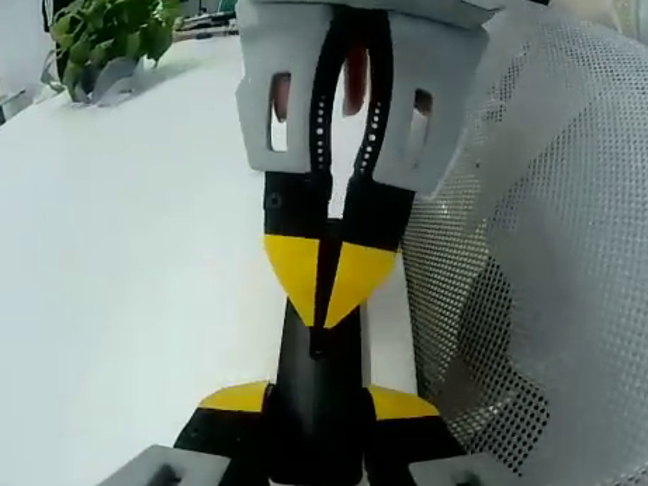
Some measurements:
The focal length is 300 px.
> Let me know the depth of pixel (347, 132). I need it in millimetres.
327 mm
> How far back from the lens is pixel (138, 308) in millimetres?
147 mm
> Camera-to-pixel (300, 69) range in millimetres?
84 mm
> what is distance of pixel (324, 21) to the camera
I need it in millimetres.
76 mm
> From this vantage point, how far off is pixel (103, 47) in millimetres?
373 mm
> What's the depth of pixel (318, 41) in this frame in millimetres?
79 mm
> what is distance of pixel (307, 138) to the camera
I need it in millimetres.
93 mm
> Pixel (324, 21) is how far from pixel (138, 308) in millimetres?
171 mm
